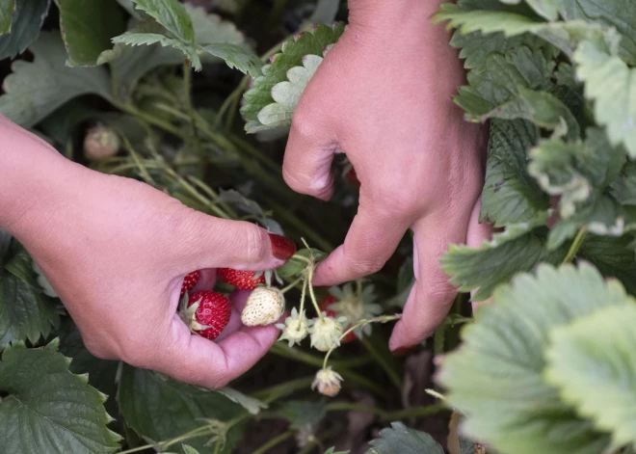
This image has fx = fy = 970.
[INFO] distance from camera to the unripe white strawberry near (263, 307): 471 mm
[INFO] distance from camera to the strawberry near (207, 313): 478 mm
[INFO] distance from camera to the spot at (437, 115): 419 mm
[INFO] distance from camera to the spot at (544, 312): 345 mm
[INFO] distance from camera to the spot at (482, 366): 339 mm
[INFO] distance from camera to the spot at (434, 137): 417 mm
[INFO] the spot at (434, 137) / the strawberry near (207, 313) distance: 145 mm
